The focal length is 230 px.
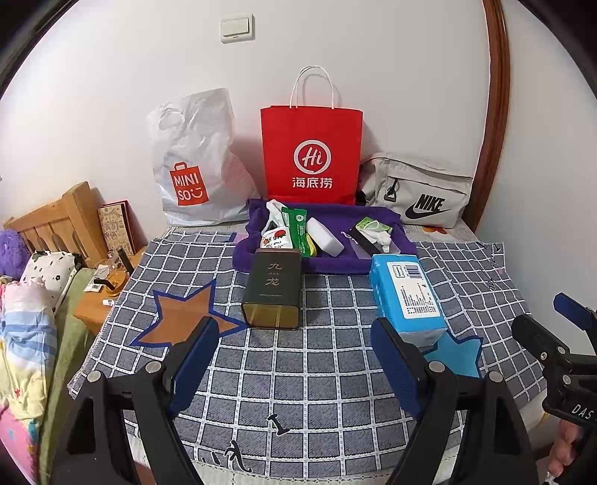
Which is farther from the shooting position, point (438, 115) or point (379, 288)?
point (438, 115)

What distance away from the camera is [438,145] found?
551 mm

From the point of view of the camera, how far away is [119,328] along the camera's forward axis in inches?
11.86

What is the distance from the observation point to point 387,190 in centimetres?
53.5

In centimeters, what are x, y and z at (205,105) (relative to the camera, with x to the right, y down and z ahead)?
(-17.2, -29.7, 34.4)

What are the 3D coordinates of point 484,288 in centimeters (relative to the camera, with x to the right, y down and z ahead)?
(41.9, 6.4, 37.6)

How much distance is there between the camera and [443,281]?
39.2 cm

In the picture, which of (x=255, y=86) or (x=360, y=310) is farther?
(x=255, y=86)

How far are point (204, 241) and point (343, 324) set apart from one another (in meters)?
0.35

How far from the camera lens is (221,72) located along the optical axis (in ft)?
1.43

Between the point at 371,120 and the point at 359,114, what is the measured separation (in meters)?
0.14

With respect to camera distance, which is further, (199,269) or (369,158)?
(369,158)

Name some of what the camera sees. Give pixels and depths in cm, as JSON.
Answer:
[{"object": "purple tray", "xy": [404, 244], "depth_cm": 44.7}]

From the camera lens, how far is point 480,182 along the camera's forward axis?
0.58 m

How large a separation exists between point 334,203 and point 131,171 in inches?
27.05

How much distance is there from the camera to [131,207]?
2.270 ft

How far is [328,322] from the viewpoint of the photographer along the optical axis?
34.4cm

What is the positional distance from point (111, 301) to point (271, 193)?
1.970ft
